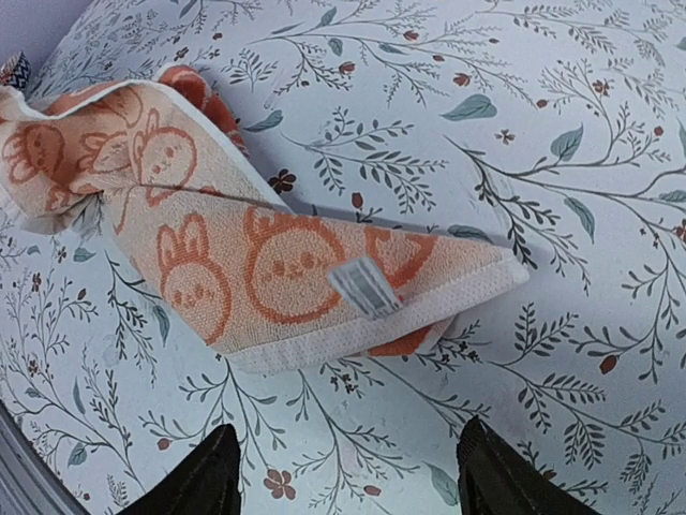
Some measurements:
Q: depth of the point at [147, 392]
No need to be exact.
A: approx. 193 mm
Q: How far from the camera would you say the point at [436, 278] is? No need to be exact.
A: approx. 153 mm
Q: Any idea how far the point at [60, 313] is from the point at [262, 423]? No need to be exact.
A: approx. 198 mm
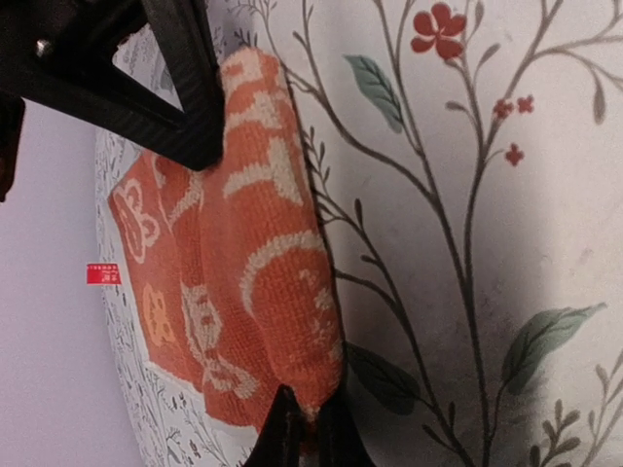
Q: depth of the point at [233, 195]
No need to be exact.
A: approx. 82 mm
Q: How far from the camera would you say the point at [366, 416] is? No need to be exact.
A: approx. 85 mm
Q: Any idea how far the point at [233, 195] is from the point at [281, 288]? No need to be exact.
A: approx. 26 mm
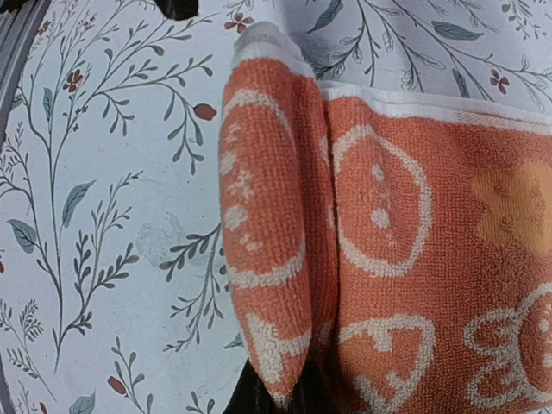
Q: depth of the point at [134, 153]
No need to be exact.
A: approx. 122 mm
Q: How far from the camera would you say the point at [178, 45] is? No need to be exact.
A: approx. 131 mm
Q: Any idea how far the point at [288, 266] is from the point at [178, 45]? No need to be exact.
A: approx. 126 mm
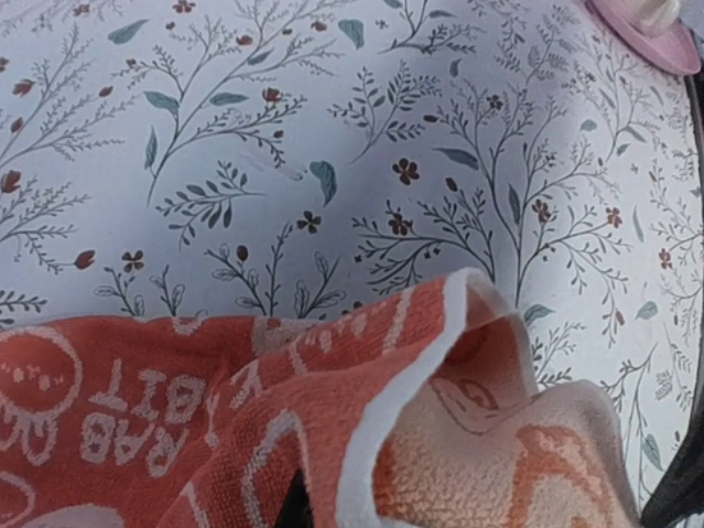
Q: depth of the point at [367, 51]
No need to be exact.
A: approx. 279 mm
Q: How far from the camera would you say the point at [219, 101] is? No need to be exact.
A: approx. 238 mm
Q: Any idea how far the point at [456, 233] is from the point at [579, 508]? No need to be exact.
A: approx. 184 mm
